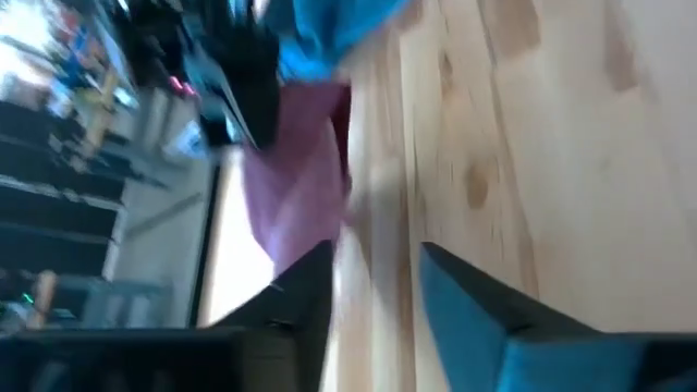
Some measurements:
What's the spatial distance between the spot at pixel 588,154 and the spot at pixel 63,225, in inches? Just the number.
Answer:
172.9
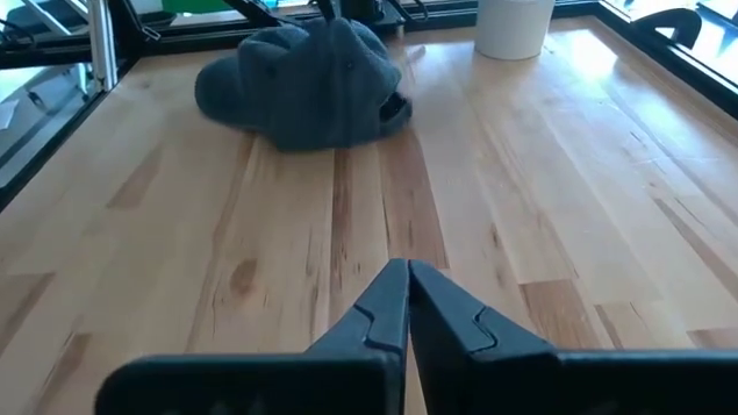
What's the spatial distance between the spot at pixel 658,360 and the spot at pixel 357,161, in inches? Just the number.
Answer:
13.1
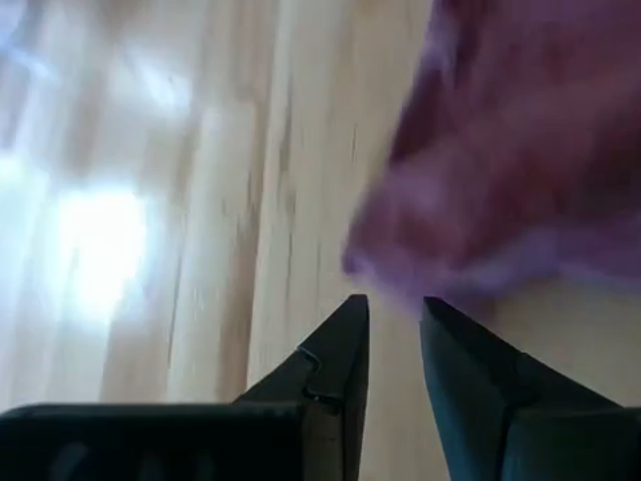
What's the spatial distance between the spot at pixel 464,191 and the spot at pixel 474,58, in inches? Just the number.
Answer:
2.3
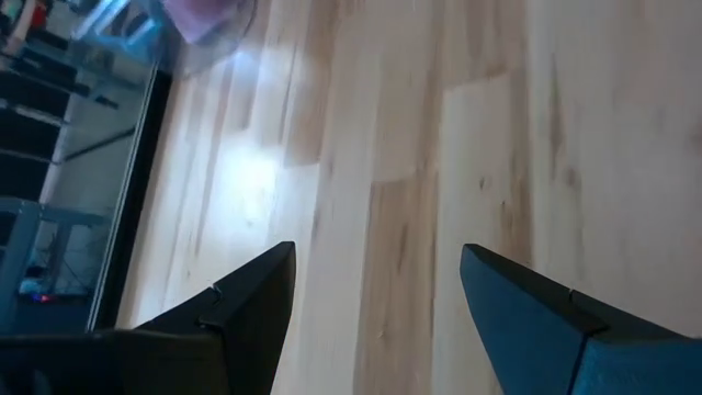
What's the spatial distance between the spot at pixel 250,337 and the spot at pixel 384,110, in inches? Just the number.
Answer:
7.3
